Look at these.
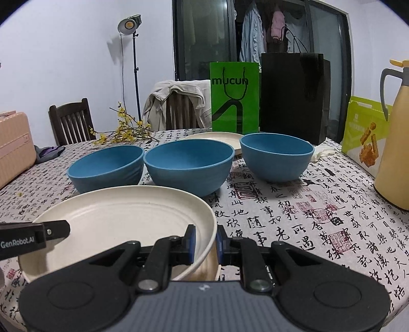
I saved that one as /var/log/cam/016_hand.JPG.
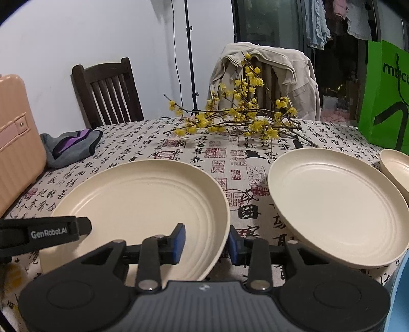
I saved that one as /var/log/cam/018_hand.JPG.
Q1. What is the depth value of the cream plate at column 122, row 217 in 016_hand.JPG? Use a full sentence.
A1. Along the camera's viewing axis, the cream plate at column 122, row 217 in 016_hand.JPG is 19.4 cm out.

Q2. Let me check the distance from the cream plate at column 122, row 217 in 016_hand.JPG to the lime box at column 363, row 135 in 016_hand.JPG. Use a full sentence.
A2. Going straight from the cream plate at column 122, row 217 in 016_hand.JPG to the lime box at column 363, row 135 in 016_hand.JPG covers 62.5 cm.

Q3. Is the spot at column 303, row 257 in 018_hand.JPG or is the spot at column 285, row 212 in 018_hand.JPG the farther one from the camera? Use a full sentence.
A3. Comparing how far the spot at column 303, row 257 in 018_hand.JPG and the spot at column 285, row 212 in 018_hand.JPG are from the camera, the farther is the spot at column 285, row 212 in 018_hand.JPG.

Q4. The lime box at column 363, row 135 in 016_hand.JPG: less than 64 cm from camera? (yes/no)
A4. yes

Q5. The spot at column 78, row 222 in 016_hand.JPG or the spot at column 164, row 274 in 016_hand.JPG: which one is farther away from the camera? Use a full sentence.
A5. Ranking the spot at column 78, row 222 in 016_hand.JPG and the spot at column 164, row 274 in 016_hand.JPG by depth, the farther comes out as the spot at column 78, row 222 in 016_hand.JPG.

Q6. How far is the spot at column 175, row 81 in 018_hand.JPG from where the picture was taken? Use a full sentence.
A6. The depth of the spot at column 175, row 81 in 018_hand.JPG is 153.9 cm.

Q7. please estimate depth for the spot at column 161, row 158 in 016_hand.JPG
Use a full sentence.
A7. From the lens, the spot at column 161, row 158 in 016_hand.JPG is about 35.7 cm away.

